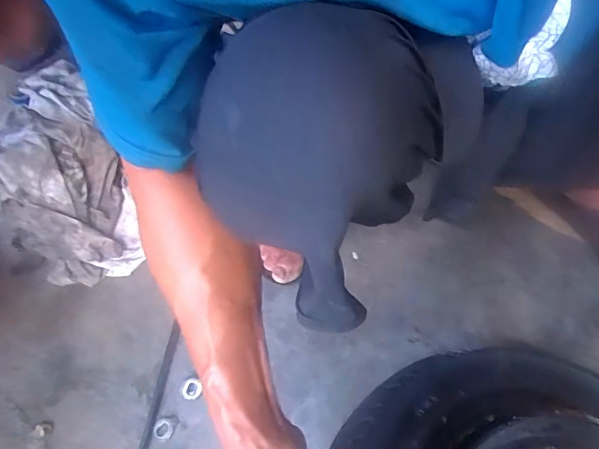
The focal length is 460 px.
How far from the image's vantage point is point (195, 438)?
495 mm

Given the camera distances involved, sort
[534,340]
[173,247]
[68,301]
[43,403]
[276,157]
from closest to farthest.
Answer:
1. [276,157]
2. [173,247]
3. [534,340]
4. [43,403]
5. [68,301]

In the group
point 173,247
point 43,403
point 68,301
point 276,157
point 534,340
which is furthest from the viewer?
point 68,301

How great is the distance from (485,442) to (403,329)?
20.8 cm

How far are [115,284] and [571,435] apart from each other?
0.520 metres

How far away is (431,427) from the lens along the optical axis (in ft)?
1.077

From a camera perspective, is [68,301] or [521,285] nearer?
[521,285]

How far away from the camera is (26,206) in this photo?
0.577m

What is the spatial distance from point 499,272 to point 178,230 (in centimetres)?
38.1

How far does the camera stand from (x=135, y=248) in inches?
24.28

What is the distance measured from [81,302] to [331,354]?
1.028 ft

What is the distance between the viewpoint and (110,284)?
1.968ft

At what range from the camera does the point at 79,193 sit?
0.609 m

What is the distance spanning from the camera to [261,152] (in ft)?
0.941

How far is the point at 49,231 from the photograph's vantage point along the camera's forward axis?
1.911ft

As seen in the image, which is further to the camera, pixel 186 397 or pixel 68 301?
pixel 68 301

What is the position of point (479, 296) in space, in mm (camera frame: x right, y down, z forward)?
(211, 84, 516)

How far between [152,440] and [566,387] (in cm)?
41.4

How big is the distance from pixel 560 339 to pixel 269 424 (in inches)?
14.07

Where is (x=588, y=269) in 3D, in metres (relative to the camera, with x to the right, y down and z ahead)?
(0.335, 0.052, 0.498)

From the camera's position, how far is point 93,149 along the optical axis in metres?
0.637

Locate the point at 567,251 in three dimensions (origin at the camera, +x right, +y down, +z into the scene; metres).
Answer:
(0.318, 0.031, 0.512)

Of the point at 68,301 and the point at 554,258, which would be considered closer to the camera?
the point at 554,258
